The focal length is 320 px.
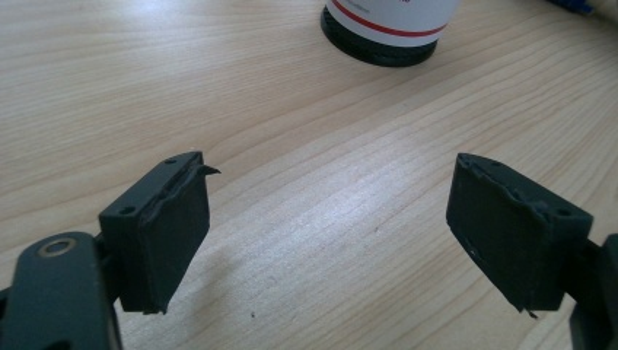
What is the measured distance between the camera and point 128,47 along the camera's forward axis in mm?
183

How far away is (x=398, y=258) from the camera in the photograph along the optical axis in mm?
134

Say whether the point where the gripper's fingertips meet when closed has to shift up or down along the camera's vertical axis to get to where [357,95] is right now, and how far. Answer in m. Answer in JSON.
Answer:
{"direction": "up", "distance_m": 0.042}

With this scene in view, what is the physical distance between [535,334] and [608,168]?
0.120 metres

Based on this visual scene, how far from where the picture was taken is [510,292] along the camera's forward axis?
7.8 cm

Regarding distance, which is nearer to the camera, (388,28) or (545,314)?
(545,314)

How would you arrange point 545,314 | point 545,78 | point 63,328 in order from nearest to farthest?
point 63,328 → point 545,314 → point 545,78

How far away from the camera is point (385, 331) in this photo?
0.387 feet

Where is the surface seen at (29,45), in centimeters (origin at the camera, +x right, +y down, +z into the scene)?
(-15.4, -7.1, 17.3)

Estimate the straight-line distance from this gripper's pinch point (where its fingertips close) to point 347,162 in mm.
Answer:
53

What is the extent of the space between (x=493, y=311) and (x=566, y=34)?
0.259 meters

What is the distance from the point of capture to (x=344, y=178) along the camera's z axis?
153 millimetres

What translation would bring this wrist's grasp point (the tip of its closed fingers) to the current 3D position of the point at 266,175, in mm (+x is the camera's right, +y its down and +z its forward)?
(-25, 5, 40)

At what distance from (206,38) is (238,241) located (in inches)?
5.30

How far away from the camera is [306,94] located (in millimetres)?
181

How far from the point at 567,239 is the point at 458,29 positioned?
0.735ft

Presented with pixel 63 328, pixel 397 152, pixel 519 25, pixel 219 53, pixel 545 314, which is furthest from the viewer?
pixel 519 25

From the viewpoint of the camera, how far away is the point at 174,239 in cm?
8.0

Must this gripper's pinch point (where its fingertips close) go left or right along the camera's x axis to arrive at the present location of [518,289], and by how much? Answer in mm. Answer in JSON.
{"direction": "right", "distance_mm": 45}

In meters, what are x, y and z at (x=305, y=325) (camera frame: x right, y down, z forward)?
(-0.001, 0.055, 0.115)

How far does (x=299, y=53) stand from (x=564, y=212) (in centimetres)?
16.9

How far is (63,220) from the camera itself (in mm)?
125

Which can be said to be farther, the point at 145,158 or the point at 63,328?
the point at 145,158

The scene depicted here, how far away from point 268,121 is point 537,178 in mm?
147

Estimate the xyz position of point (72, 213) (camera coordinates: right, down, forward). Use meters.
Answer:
(-0.096, 0.015, 0.127)

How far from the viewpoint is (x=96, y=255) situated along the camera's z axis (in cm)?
6.4

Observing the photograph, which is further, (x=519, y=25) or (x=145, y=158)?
(x=519, y=25)
